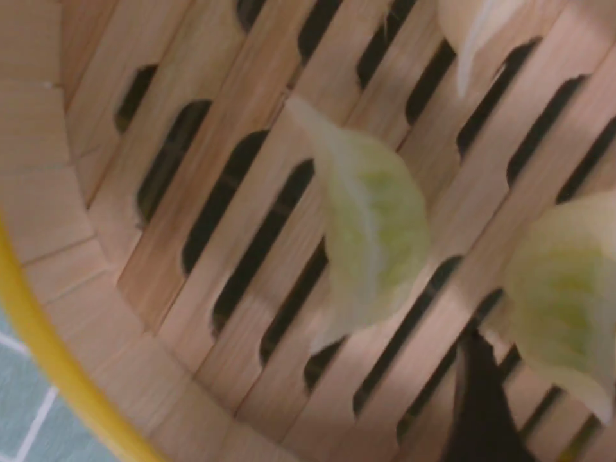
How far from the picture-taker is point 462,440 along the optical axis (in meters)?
0.082

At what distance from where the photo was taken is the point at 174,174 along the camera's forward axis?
0.141m

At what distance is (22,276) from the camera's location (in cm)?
11.3

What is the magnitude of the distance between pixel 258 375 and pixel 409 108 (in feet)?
0.250

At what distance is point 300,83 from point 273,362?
6.9 cm

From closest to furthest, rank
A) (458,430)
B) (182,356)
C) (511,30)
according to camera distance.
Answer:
(458,430) → (511,30) → (182,356)

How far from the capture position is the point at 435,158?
0.431 feet

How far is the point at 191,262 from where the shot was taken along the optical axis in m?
0.146

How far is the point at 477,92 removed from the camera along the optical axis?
0.420 ft

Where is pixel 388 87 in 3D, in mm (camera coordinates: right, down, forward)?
(18, -32, 129)

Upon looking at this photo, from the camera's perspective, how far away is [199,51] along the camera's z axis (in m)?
0.133

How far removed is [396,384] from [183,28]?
0.322 ft

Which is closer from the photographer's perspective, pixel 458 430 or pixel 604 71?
pixel 458 430

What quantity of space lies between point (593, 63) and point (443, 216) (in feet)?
0.153

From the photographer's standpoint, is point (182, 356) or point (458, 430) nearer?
point (458, 430)

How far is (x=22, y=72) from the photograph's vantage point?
124 mm

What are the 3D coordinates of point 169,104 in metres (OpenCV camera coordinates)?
(-0.031, -0.029, 0.137)

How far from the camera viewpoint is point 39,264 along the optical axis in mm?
120

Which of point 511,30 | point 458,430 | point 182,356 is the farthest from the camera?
point 182,356

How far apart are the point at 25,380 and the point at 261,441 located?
0.083m

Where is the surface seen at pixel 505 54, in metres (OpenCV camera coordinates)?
(0.043, -0.039, 0.126)

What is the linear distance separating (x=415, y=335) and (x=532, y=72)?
6.7cm

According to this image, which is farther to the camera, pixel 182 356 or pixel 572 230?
pixel 182 356
